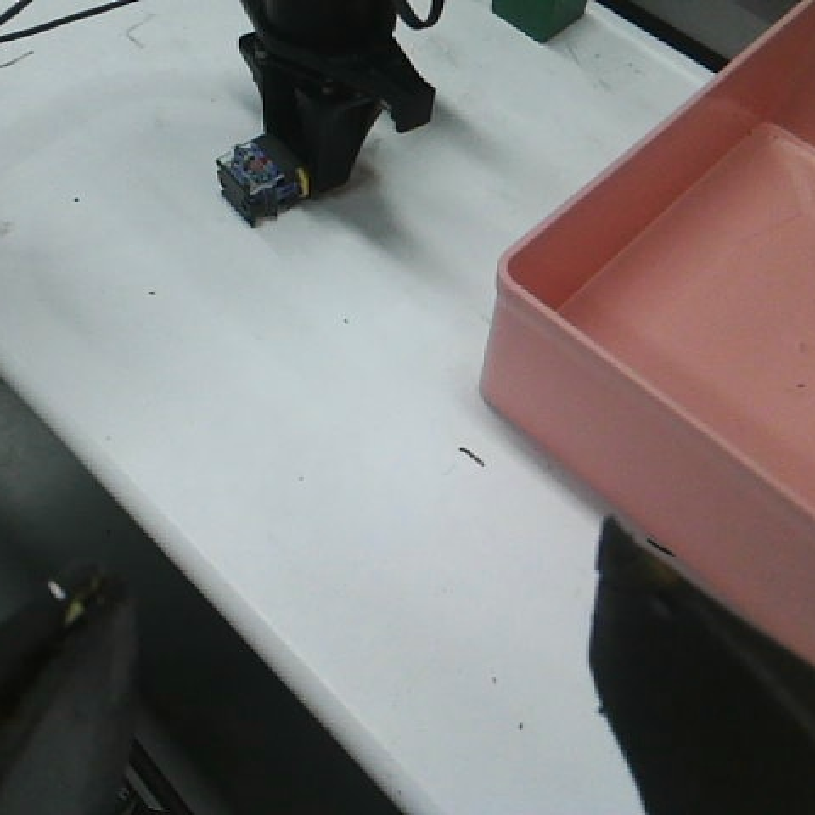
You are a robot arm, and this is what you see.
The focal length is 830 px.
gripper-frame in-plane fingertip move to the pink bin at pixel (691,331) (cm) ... 18.5 to the right, 6.1 down
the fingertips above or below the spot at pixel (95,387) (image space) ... below
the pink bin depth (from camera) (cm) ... 45.7
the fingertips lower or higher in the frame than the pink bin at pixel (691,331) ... lower
